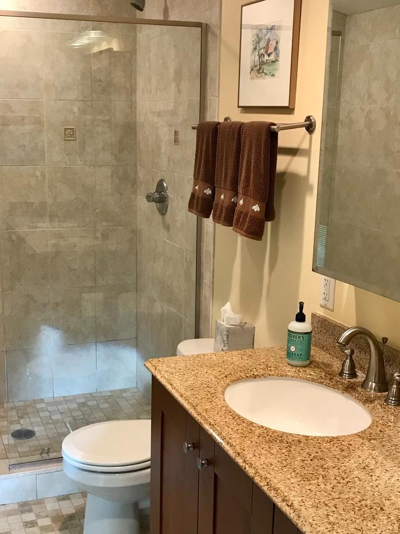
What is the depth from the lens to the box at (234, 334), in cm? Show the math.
Edge pixels: (214, 336), (254, 336)
True size across the line of sight: about 14.7 cm
Size in pixels = 254 - 214 = 40 px
Focal length: about 700 px
Distance = focal length * true size / size in pixels = 700 * 14.7 / 40 = 257.2 cm
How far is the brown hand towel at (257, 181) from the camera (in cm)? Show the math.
Edge pixels: (262, 121), (251, 239)
True size across the line of sight: about 38.0 cm
Size in pixels = sqrt((262 - 251)^2 + (239 - 121)^2) = 119 px
Distance = focal length * true size / size in pixels = 700 * 38.0 / 119 = 223.5 cm
